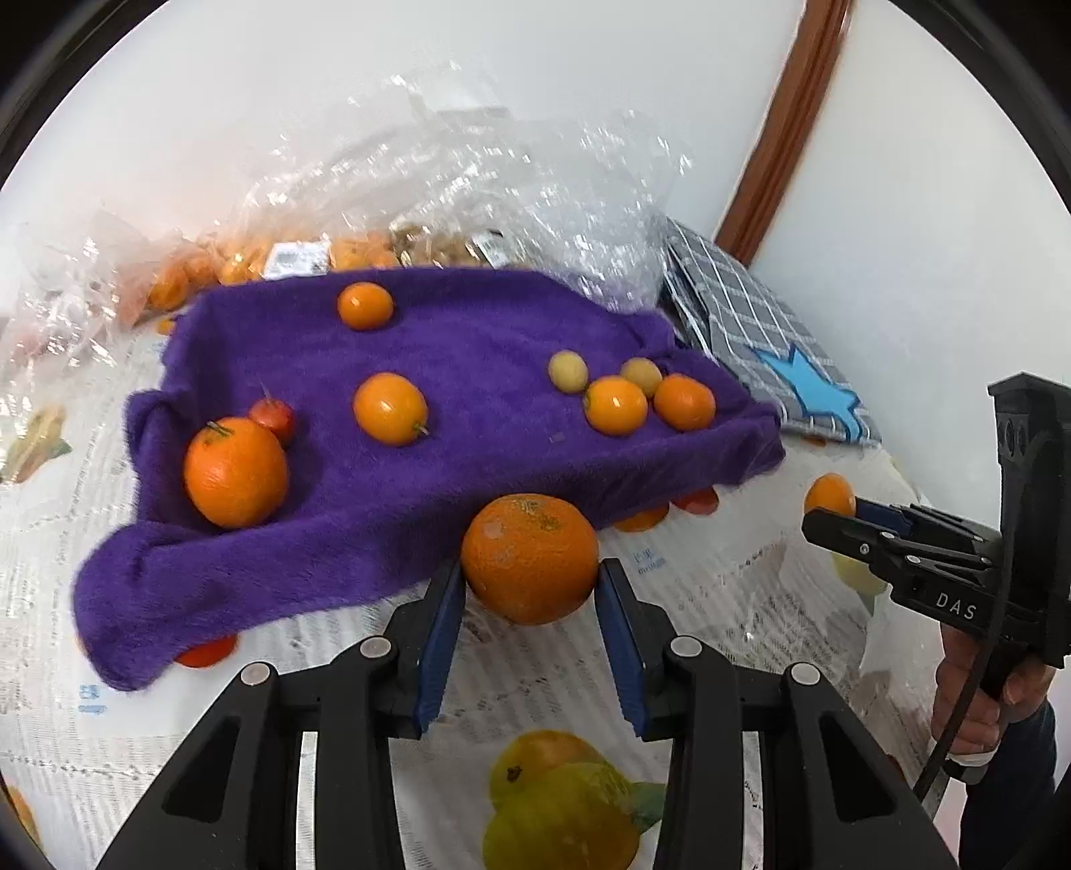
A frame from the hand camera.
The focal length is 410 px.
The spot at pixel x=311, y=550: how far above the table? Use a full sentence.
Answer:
Relative to the table, the height of the spot at pixel x=311, y=550 is 3.2 cm.
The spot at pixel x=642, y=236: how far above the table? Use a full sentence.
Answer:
The spot at pixel x=642, y=236 is 8.8 cm above the table.
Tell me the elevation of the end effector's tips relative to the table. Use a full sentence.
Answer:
To bring its tips level with the table, the hand must descend 2.7 cm.
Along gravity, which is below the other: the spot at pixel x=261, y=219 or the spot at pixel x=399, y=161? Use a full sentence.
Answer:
The one that's lower is the spot at pixel x=261, y=219.
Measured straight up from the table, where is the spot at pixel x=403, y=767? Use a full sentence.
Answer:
The spot at pixel x=403, y=767 is 0.0 cm above the table.
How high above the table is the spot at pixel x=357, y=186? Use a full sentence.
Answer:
Measured up from the table, the spot at pixel x=357, y=186 is at 8.4 cm.
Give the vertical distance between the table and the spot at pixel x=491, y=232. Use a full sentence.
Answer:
Relative to the table, the height of the spot at pixel x=491, y=232 is 5.6 cm.
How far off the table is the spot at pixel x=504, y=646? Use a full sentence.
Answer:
Relative to the table, the height of the spot at pixel x=504, y=646 is 0.0 cm.
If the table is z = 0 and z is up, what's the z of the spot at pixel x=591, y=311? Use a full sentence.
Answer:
Measured up from the table, the spot at pixel x=591, y=311 is at 2.2 cm.
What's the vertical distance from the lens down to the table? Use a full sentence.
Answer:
The camera is 14.0 cm above the table.
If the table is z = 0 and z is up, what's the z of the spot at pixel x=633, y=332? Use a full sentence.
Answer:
Relative to the table, the height of the spot at pixel x=633, y=332 is 2.1 cm.
